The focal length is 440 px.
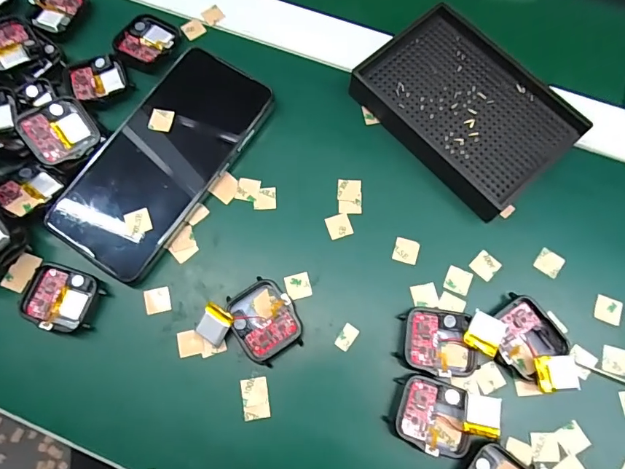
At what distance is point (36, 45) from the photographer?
1.049 feet

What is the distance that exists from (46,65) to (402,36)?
0.854 ft

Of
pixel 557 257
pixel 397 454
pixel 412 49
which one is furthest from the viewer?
pixel 412 49

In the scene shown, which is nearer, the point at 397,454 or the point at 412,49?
the point at 397,454

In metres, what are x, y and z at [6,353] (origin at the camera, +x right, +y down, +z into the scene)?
(-0.192, 0.075, 0.273)

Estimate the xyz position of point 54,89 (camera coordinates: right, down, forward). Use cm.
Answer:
(-18.5, -10.4, 31.2)

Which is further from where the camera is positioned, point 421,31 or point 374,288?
point 421,31

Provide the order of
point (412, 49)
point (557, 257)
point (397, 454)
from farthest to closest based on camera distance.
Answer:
point (412, 49) → point (557, 257) → point (397, 454)

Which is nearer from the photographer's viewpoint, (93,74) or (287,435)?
(287,435)

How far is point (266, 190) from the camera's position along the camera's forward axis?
0.298 meters

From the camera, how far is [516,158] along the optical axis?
287 millimetres

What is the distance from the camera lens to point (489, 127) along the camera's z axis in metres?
0.294

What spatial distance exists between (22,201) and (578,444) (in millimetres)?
370

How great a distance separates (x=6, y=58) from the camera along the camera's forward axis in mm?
311

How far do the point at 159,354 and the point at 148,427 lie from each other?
0.042 meters

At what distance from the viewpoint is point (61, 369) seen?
0.267 meters

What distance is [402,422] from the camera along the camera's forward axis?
0.810 feet

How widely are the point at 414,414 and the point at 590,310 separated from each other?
12.9 cm

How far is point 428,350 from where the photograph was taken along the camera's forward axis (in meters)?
0.258

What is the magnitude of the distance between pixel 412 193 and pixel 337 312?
9.5 centimetres

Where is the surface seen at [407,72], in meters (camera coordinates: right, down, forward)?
(0.067, -0.114, 0.308)

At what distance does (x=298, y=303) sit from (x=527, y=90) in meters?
0.213

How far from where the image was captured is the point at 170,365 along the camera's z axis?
268mm
